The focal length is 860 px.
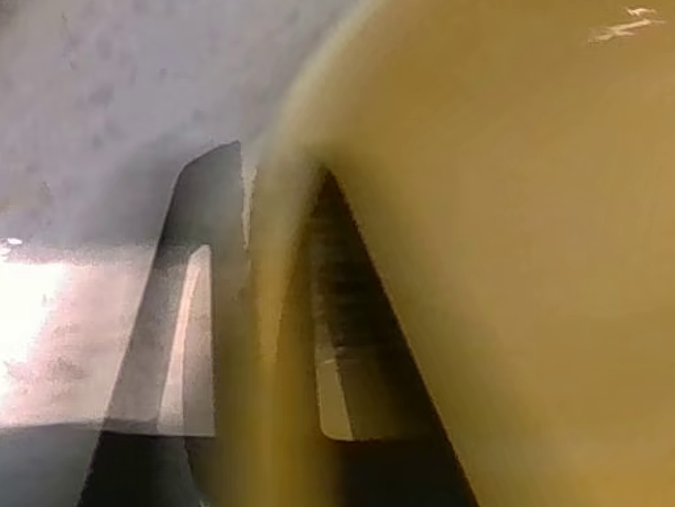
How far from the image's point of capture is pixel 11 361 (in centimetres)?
13.4

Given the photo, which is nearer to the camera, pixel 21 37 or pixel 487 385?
pixel 21 37

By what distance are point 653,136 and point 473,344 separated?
0.139 ft

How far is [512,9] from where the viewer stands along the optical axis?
0.126 m

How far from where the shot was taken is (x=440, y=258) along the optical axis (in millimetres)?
142

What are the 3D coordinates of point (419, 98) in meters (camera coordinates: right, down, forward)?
(0.011, -0.023, 0.128)

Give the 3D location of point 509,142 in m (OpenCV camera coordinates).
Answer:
(0.025, -0.017, 0.136)

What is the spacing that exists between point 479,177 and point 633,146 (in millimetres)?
24

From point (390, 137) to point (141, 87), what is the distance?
1.47 inches

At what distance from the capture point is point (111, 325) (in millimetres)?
136

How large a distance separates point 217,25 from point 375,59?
2.3 cm

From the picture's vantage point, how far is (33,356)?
135 mm

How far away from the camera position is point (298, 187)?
122 mm

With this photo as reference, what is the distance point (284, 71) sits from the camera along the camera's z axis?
0.404ft

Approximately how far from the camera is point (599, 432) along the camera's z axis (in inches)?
6.38

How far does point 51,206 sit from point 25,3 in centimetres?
3.1

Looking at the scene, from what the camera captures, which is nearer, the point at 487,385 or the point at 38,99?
the point at 38,99

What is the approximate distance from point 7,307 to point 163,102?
0.042 metres

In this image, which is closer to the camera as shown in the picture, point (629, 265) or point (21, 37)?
point (21, 37)

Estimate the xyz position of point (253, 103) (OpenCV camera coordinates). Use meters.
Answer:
(-0.012, -0.022, 0.124)

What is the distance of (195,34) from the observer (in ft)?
0.391
